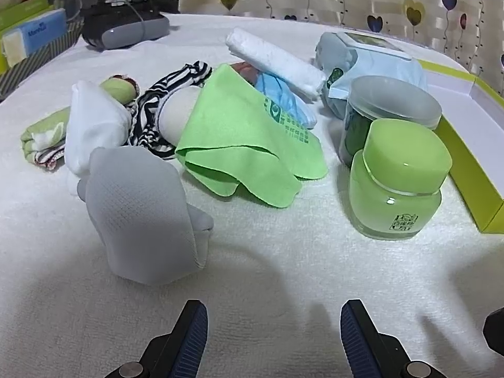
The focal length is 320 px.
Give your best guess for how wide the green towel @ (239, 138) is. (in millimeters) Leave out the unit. 84
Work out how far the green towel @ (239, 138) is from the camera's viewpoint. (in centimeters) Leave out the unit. 18.2
